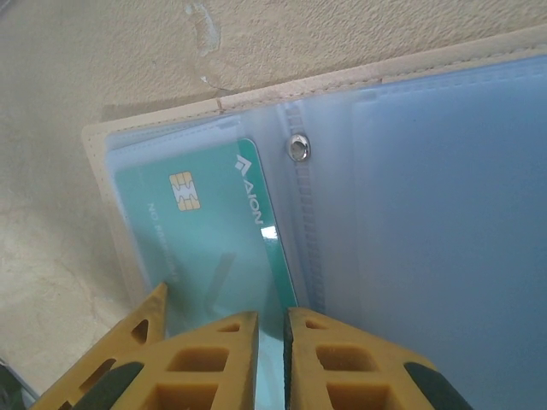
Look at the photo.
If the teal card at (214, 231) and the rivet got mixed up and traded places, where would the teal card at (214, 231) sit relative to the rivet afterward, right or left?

right

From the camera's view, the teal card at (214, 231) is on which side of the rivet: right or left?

left

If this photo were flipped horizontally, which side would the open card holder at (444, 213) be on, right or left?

left

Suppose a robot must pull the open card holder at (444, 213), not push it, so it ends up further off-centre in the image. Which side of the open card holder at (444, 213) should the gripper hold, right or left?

right

